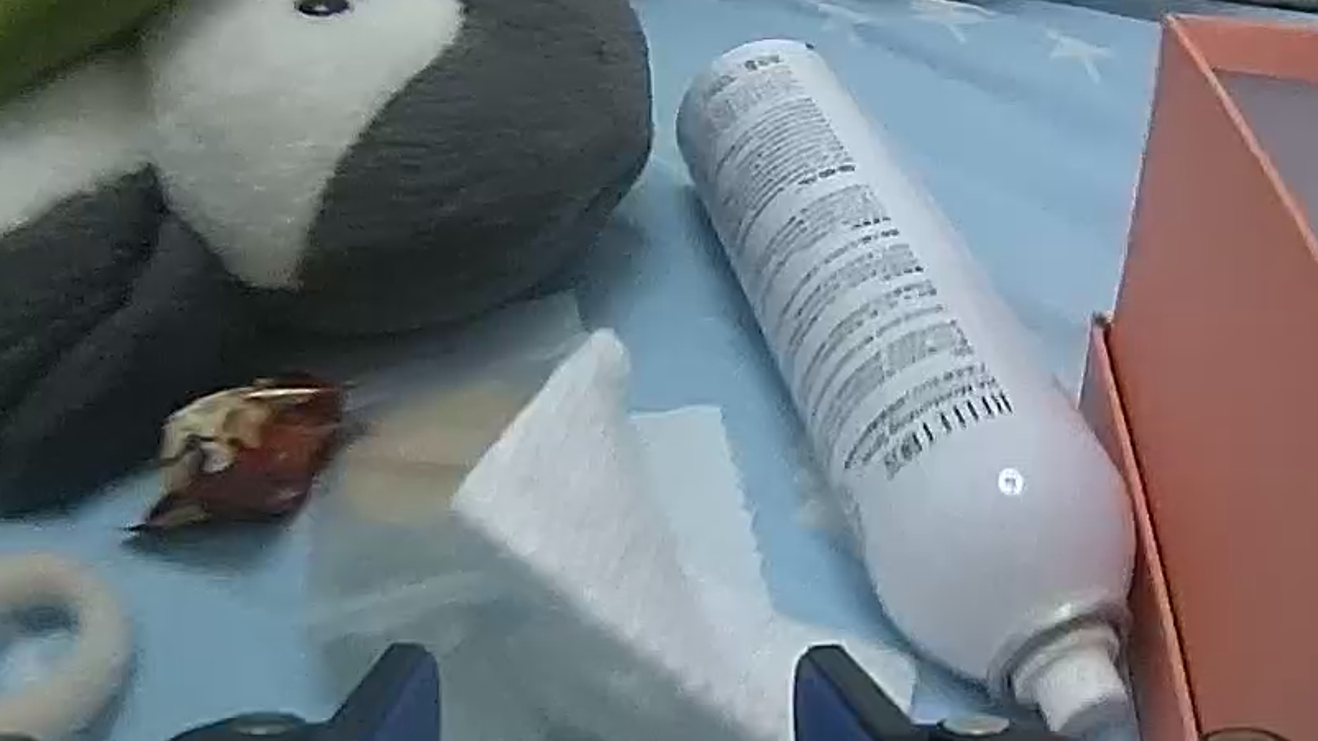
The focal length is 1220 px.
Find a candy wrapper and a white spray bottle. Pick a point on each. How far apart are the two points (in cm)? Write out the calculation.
Candy wrapper: pixel (252, 451), depth ≈ 29.3 cm
White spray bottle: pixel (893, 352), depth ≈ 27.0 cm
Difference across the image ≈ 15.4 cm
Depth difference = 29.3 - 27.0 = 2.3 cm
Straight-line distance = sqrt(difference across the image^2 + depth difference^2) = sqrt(15.4^2 + 2.3^2) = 15.6 cm
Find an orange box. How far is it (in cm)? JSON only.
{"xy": [1304, 418], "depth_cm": 17.3}
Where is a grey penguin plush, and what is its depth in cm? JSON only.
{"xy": [301, 155], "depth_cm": 29.4}
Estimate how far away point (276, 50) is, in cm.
29.8
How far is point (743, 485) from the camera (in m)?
0.30
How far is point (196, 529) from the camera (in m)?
0.30
